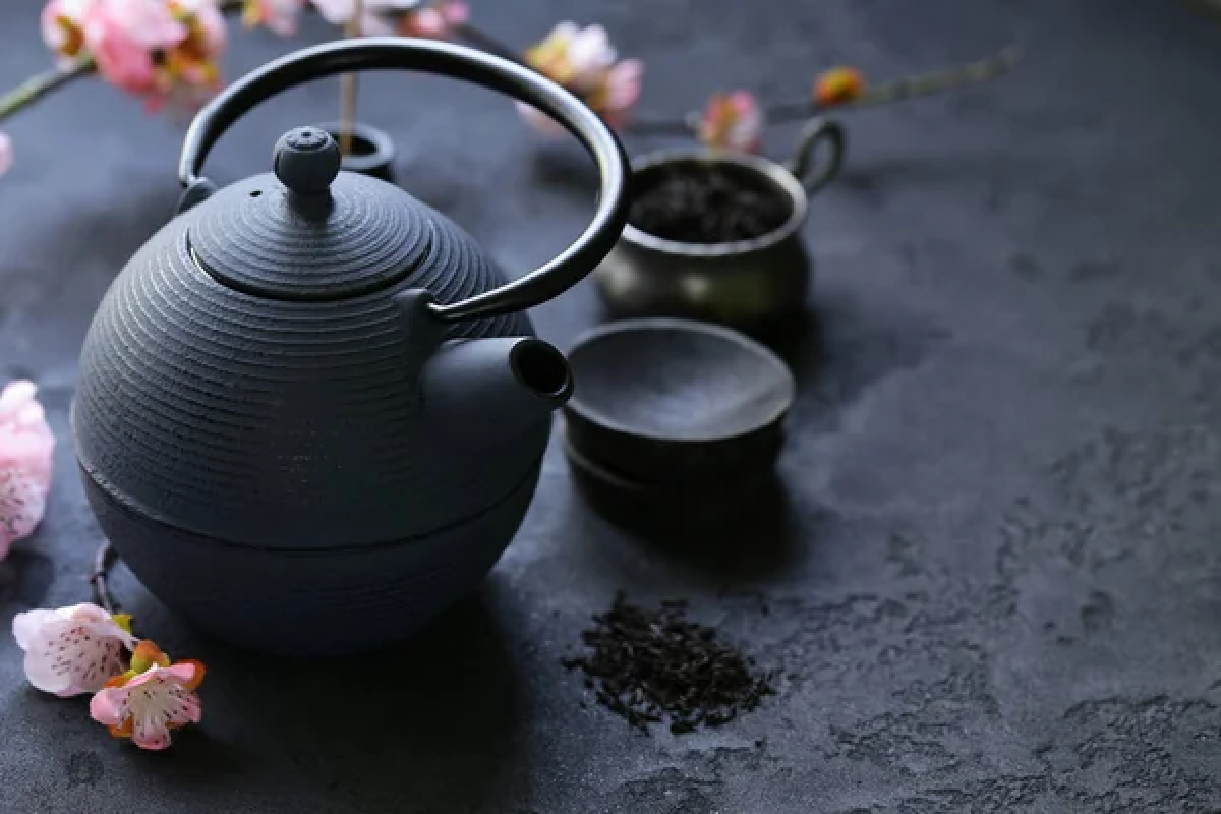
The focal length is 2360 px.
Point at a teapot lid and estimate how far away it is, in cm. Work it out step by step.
Pixel: (310, 228)
Edge pixels: (188, 230), (432, 226)
Size in the image = sqrt((432 - 188)^2 + (230 - 226)^2) = 244 px
True size ≈ 6.9 cm
Depth = focal length * true size / size in the image = 2360 * 6.9 / 244 = 66.7 cm
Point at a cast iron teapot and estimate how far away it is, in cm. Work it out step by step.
Pixel: (322, 379)
Edge pixels: (218, 635), (469, 49)
Size in the image = sqrt((469 - 218)^2 + (635 - 49)^2) = 637 px
True size ≈ 17.9 cm
Depth = focal length * true size / size in the image = 2360 * 17.9 / 637 = 66.3 cm
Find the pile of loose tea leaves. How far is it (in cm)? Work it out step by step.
Pixel: (666, 668)
Edge pixels: (583, 640), (762, 699)
Size in the image = sqrt((762 - 583)^2 + (699 - 640)^2) = 188 px
True size ≈ 5.8 cm
Depth = focal length * true size / size in the image = 2360 * 5.8 / 188 = 72.8 cm
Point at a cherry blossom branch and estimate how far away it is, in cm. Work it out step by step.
Pixel: (808, 104)
Edge pixels: (454, 31), (1012, 68)
Size in the image = sqrt((1012 - 454)^2 + (68 - 31)^2) = 559 px
True size ≈ 25.4 cm
Depth = focal length * true size / size in the image = 2360 * 25.4 / 559 = 107.2 cm
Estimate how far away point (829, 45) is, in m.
1.124
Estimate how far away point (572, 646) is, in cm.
73.8
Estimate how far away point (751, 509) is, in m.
0.801
